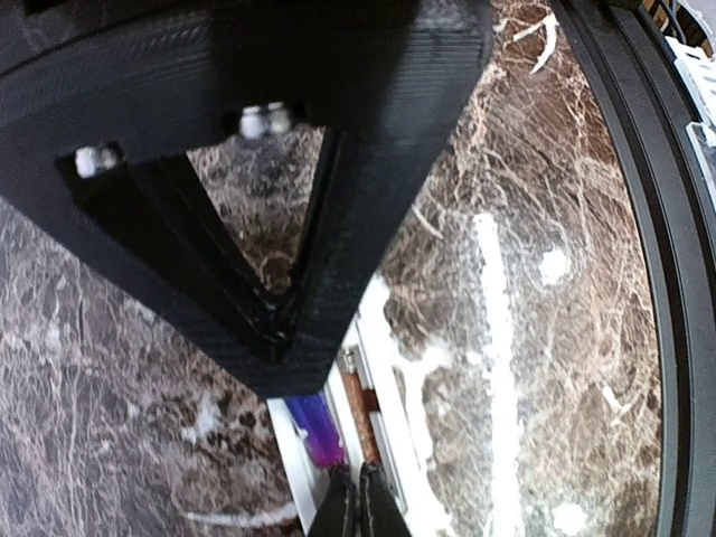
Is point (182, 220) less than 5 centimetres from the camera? No
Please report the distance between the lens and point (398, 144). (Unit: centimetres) 4 centimetres
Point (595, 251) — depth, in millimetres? 123 millimetres
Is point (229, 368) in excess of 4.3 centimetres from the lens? Yes
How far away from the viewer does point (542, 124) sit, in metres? 0.14 metres
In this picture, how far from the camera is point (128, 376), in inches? 5 inches
